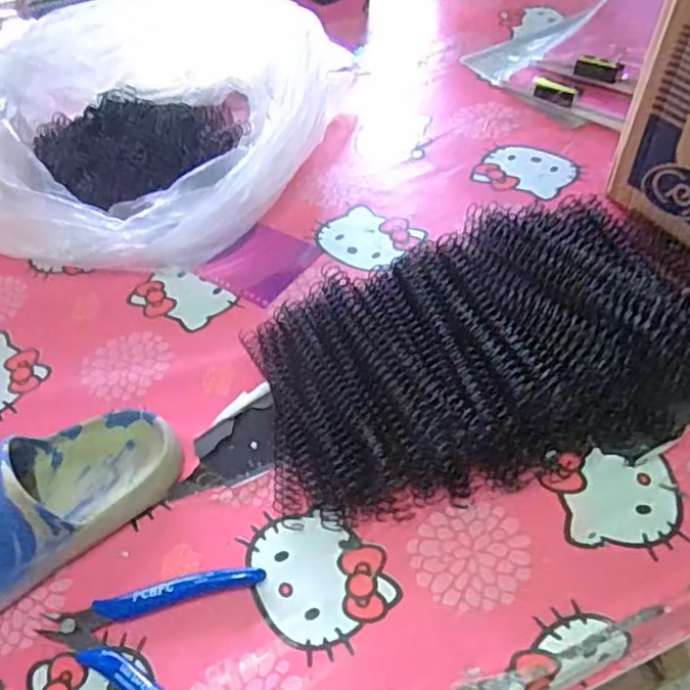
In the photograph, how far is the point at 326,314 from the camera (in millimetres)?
438

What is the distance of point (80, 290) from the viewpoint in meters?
0.531

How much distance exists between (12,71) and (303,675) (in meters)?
0.584

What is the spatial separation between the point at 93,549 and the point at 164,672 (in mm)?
89

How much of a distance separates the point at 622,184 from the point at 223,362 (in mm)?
347

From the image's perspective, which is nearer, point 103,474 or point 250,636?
point 250,636

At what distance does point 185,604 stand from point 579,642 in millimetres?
208

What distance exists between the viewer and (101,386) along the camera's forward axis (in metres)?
0.463

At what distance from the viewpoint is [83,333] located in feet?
1.628

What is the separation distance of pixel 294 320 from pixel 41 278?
24.6cm

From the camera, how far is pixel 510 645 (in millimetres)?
338

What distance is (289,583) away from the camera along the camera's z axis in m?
0.363

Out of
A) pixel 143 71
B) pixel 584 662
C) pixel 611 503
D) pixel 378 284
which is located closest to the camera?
pixel 584 662

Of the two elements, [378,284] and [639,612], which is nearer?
[639,612]

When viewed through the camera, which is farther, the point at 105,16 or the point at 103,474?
the point at 105,16

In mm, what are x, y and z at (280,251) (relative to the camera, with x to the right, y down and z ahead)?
(-56, -77, 551)

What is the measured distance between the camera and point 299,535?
382mm

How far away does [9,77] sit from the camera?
23.59 inches

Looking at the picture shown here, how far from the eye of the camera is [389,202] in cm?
58.9

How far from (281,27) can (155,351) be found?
1.097ft

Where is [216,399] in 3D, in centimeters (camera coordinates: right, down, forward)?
(-9.1, 3.8, 44.9)

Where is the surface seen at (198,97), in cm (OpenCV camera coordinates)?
(-15.1, -25.1, 66.8)

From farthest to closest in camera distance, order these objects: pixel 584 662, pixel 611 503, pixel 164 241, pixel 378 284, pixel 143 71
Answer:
pixel 143 71 → pixel 164 241 → pixel 378 284 → pixel 611 503 → pixel 584 662
